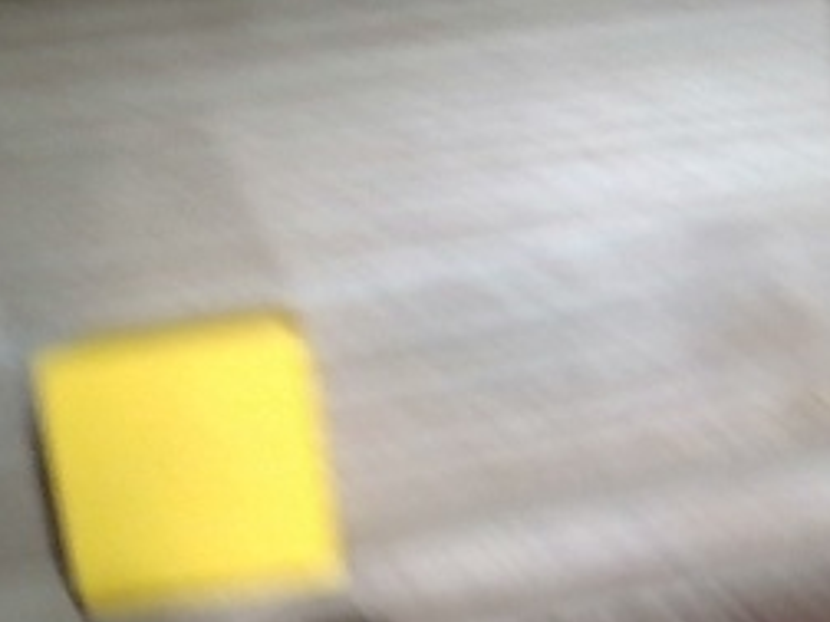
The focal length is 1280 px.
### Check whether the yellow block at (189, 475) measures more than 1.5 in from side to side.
yes

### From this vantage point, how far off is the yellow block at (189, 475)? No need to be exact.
Approximately 25 cm.

